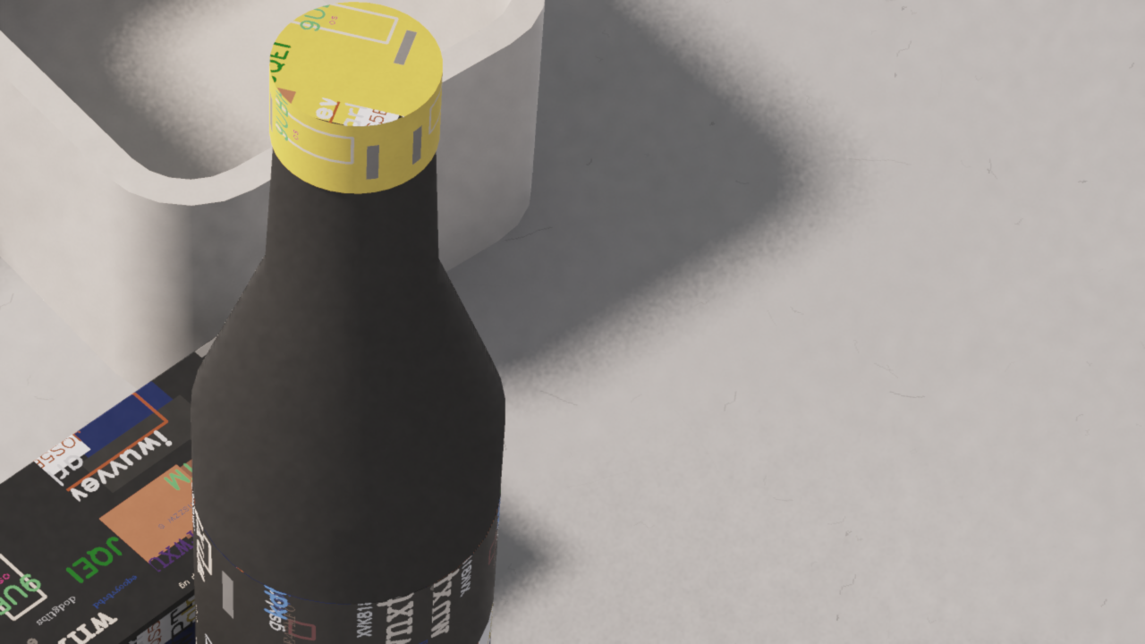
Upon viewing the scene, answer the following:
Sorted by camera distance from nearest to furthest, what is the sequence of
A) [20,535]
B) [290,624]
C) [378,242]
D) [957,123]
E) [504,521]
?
[378,242]
[290,624]
[20,535]
[504,521]
[957,123]

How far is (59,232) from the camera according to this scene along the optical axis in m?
0.925

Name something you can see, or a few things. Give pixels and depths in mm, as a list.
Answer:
- bottle (348, 371): 723 mm

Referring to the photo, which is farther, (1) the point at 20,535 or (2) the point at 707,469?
(2) the point at 707,469

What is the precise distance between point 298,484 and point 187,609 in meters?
0.124

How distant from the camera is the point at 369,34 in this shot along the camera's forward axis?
2.274 ft

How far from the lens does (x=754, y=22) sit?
40.47 inches

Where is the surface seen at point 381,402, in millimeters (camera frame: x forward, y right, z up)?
(727, -35, -15)

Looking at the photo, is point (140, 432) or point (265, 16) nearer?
point (140, 432)

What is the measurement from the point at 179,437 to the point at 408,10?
0.516ft

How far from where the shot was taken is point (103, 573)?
33.53 inches

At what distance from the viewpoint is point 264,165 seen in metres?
0.892

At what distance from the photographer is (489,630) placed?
805 millimetres

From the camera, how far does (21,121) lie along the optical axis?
91.1 cm

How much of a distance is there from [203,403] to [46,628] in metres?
0.112

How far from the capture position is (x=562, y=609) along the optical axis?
90.2 cm

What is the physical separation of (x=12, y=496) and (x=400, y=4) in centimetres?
18.8

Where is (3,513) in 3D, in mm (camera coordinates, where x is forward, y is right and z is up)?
(861, -123, -41)
